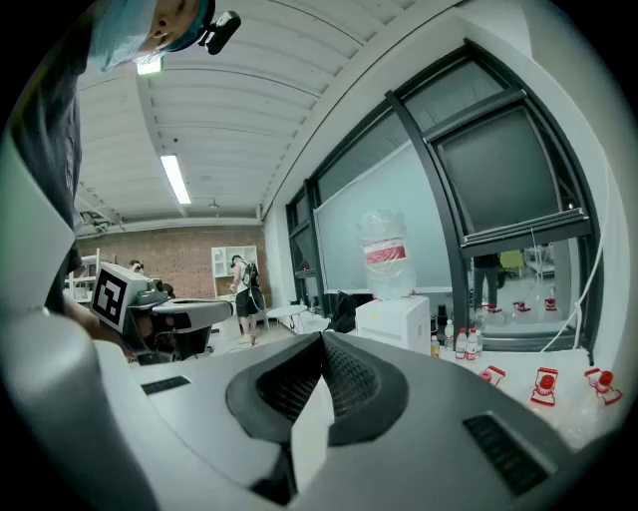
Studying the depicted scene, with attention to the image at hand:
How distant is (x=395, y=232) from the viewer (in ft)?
2.24

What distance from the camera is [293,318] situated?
237.6 cm

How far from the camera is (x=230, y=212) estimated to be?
3.09 metres

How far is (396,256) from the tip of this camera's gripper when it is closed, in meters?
0.70

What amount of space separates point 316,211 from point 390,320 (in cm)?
187.0

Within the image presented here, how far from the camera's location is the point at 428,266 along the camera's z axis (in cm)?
104.7

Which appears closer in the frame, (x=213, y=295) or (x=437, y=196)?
(x=437, y=196)

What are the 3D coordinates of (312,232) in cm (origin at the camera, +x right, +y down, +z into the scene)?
(-10.2, -38.7, 220.2)

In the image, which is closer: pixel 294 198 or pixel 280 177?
pixel 280 177

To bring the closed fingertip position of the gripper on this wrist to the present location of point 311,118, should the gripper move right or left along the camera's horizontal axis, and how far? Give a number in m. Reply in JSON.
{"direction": "left", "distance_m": 0.085}

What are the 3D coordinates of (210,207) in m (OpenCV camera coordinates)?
(-2.248, -1.058, 2.627)

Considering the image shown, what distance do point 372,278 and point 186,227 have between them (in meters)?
3.81

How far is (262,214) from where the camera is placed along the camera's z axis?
122.97 inches

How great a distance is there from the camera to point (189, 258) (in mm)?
2650

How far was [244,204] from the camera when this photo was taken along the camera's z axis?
9.635 ft

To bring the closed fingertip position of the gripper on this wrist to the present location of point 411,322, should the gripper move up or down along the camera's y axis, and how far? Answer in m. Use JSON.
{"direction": "down", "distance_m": 0.240}

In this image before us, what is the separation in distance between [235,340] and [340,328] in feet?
6.76

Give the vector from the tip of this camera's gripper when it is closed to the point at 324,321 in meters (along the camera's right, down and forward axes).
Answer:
(0.078, 0.836, 1.889)

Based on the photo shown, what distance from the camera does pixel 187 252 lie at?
103.92 inches

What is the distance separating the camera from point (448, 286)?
915 millimetres

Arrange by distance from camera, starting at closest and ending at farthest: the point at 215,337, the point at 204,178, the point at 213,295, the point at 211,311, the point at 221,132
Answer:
the point at 211,311, the point at 221,132, the point at 204,178, the point at 215,337, the point at 213,295

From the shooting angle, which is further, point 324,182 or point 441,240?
point 324,182

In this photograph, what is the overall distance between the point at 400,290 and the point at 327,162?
1.89m

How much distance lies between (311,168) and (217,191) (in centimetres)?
181.5

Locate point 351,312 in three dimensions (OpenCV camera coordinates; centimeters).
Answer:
(36.4, 62.4, 163.1)

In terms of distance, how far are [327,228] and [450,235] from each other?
1470 millimetres

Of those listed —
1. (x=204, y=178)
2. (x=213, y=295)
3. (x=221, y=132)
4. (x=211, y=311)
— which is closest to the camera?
(x=211, y=311)
